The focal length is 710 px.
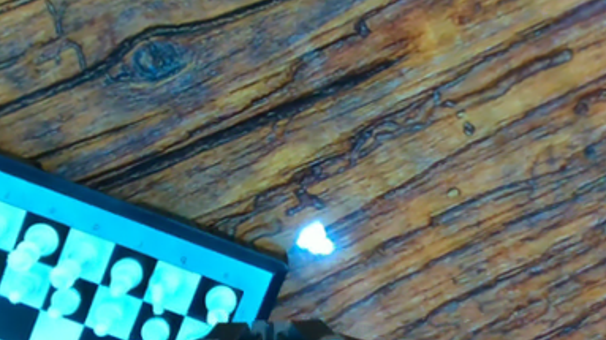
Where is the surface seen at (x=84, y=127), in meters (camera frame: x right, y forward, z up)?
(-0.109, 0.353, 0.021)

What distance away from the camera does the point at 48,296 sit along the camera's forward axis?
0.352m

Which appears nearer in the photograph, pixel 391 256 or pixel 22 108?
pixel 22 108

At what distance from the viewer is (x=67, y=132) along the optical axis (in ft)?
1.159

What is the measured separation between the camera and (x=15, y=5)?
34.0 cm

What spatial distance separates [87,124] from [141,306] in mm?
95

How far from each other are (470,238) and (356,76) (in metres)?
0.102

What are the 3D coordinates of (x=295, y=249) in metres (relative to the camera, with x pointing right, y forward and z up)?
(-0.004, 0.370, -0.041)

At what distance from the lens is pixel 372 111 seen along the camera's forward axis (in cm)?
35.7

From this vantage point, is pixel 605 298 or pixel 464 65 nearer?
pixel 464 65

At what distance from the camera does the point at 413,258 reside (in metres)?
0.373

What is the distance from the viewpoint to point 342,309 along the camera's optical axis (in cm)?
37.7

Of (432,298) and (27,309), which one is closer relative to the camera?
(27,309)

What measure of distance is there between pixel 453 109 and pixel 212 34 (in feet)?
0.410

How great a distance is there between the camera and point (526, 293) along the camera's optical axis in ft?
1.241

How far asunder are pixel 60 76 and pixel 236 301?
5.55 inches

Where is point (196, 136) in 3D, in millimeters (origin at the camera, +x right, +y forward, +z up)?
(-53, 356, 17)

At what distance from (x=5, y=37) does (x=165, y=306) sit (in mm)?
153

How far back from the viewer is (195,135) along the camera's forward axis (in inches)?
14.03

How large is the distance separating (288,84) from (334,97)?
0.024m

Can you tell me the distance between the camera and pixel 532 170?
0.366m
